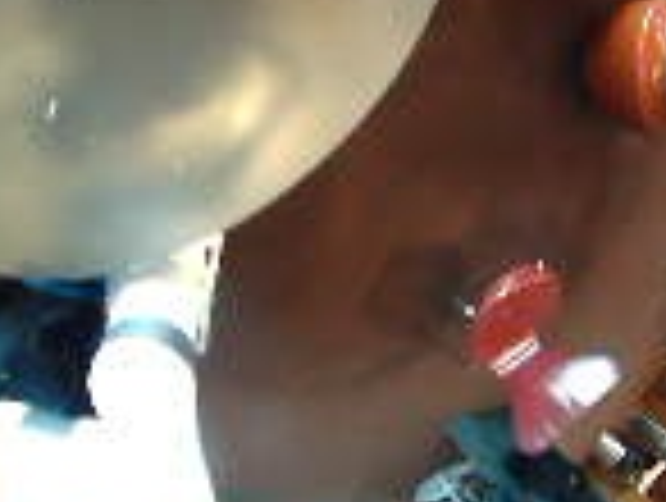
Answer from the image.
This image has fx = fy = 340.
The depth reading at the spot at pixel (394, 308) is 4.9 feet.
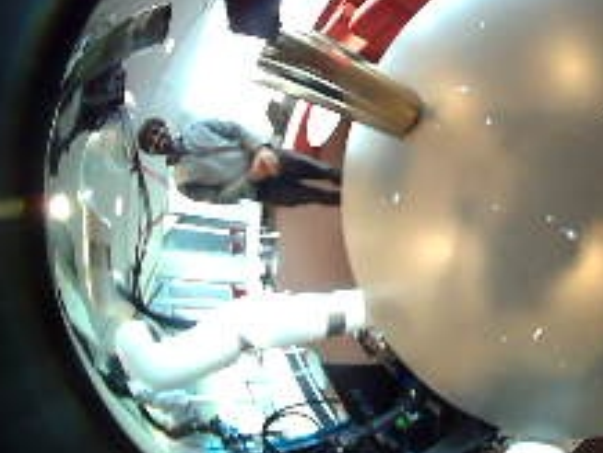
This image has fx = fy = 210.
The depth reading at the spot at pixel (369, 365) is 1.6 feet.
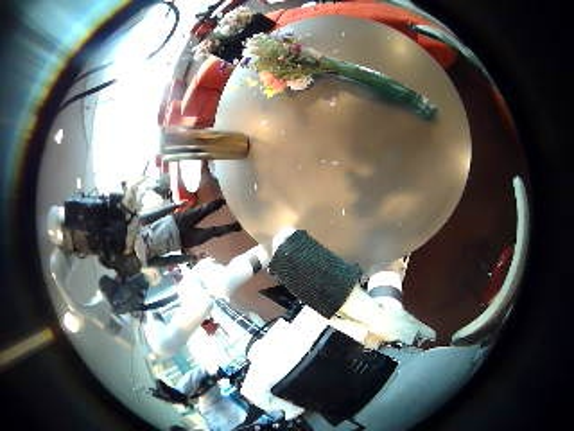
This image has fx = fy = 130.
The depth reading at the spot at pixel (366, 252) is 1.0 feet.
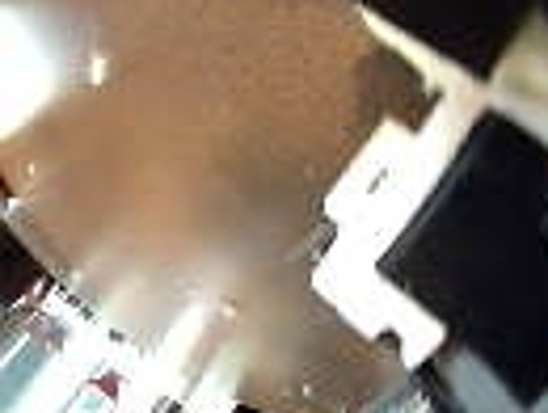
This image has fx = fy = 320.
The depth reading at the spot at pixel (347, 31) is 0.2 feet.
